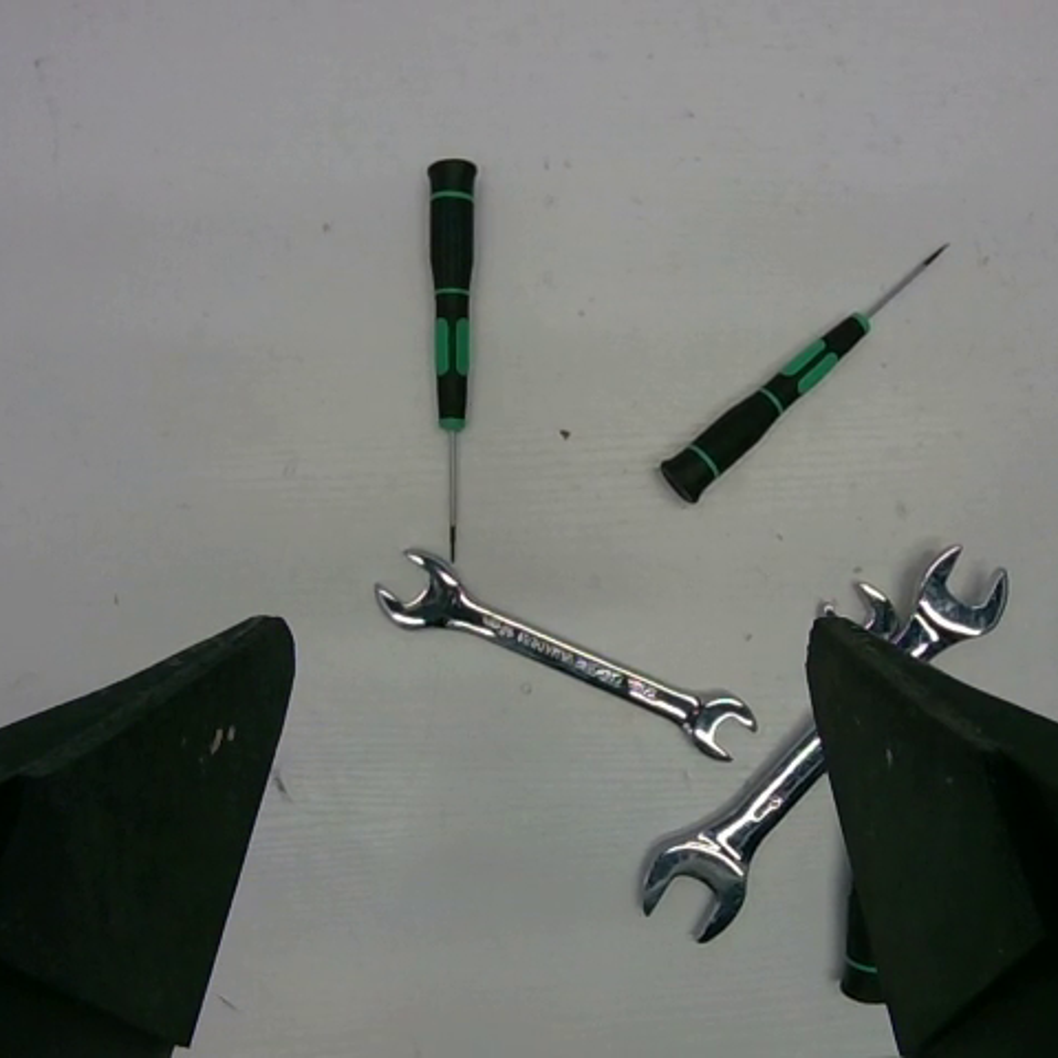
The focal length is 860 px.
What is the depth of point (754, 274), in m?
0.332
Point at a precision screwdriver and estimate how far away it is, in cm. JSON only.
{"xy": [450, 177], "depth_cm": 31.2}
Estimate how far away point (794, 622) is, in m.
0.327
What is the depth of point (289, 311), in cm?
32.0
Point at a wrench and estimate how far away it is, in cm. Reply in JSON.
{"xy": [446, 605], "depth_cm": 31.7}
